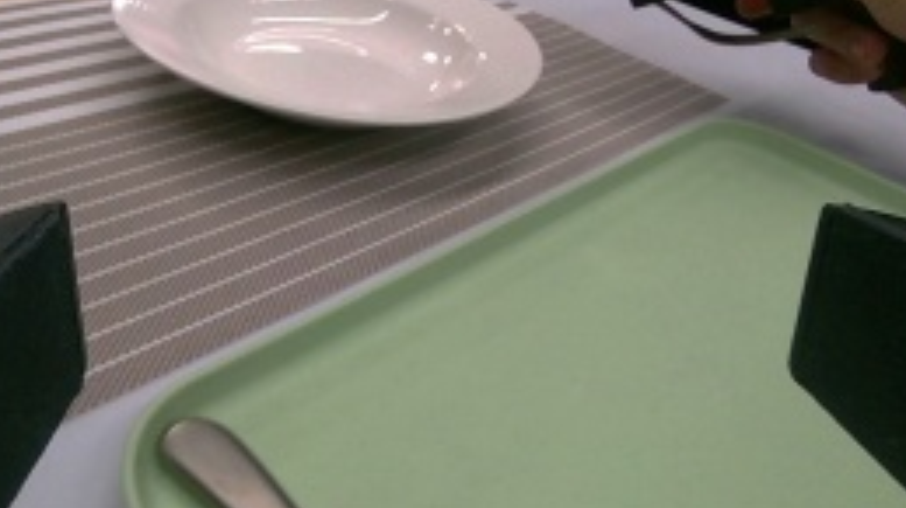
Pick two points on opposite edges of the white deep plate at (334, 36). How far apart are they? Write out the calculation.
True size ≈ 20.4 cm
Edge pixels: (113, 3), (537, 74)
Size in the image = sqrt((537 - 113)^2 + (74 - 3)^2) = 430 px
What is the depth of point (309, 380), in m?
0.227
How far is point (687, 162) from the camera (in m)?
0.382
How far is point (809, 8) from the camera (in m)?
0.394
